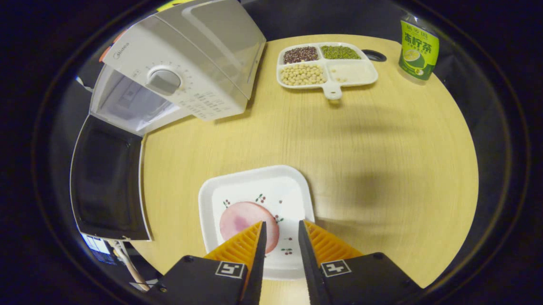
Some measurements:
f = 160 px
camera range to the pink food seen at [241, 220] - 16.5 cm
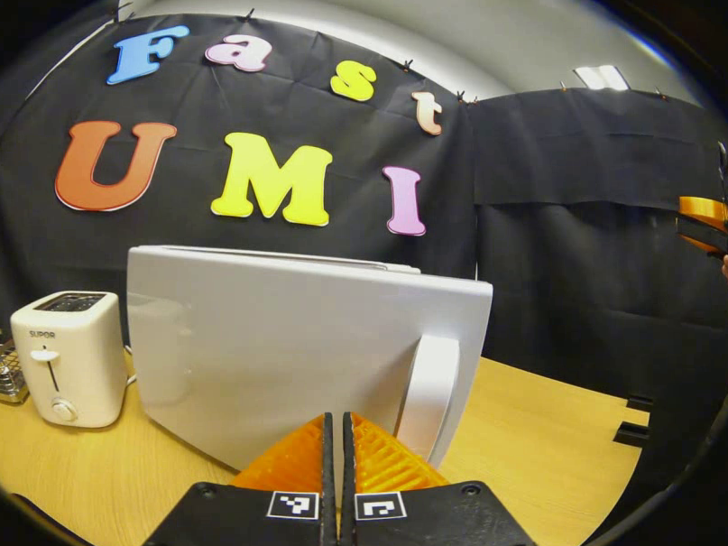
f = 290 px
camera range to the microwave oven door seen at [278, 343] - 16.7 cm
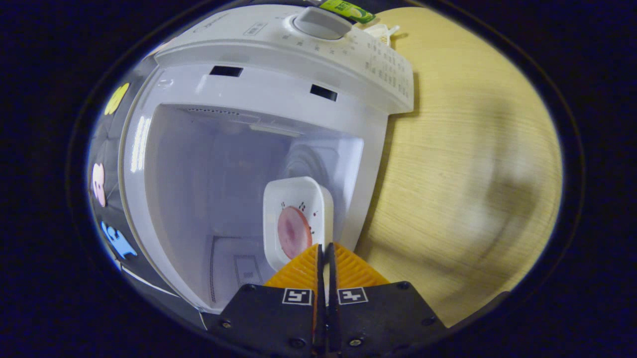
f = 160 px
camera range to the plate seen at [297, 218] - 18.3 cm
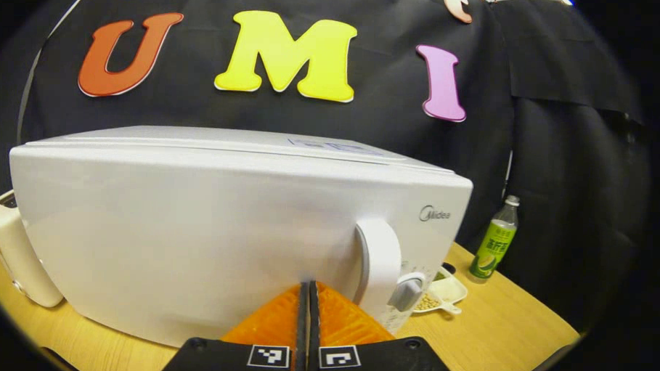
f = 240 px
camera range to the green bottle seen at [494, 241] - 34.1 cm
